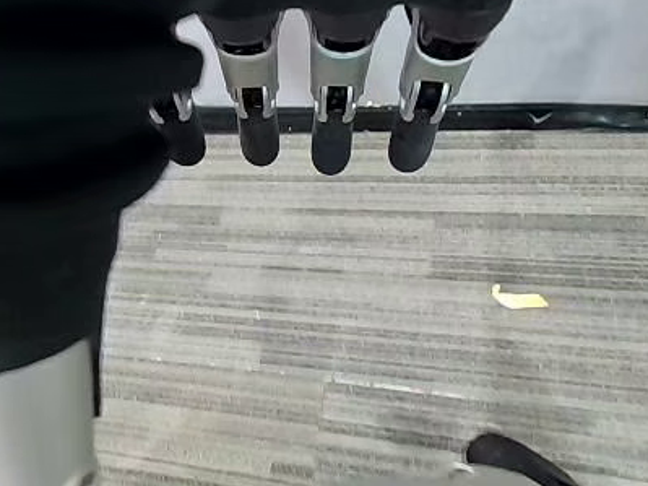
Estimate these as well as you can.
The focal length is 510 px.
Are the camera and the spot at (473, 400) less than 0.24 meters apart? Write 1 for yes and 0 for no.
0

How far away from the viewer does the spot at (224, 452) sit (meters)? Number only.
0.611

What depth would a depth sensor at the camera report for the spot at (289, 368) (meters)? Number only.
0.642

